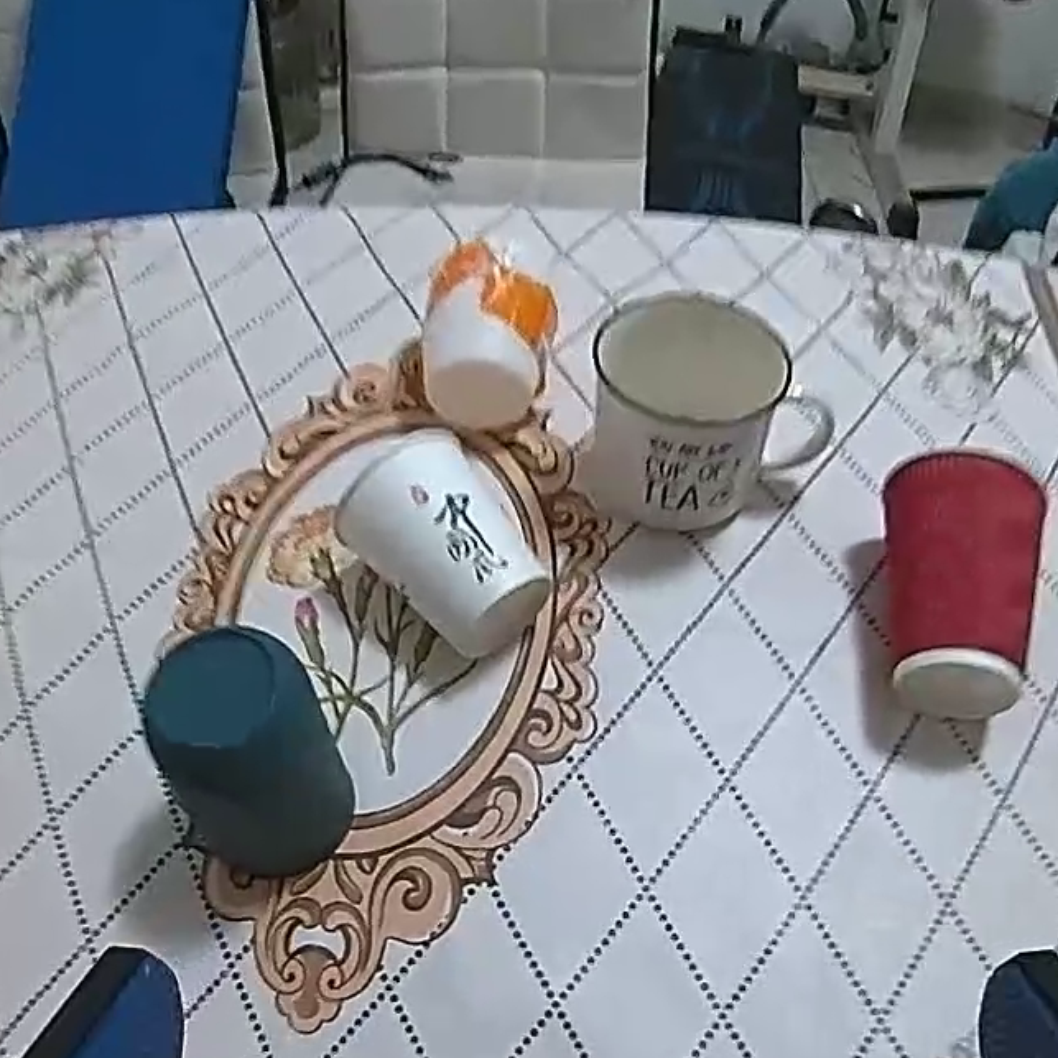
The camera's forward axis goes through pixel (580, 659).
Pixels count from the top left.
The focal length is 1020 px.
### Find the white enamel mug in the camera frame (x right, y down, z forward) and report its coordinates in centimeters.
[5.4, -11.7, 44.2]

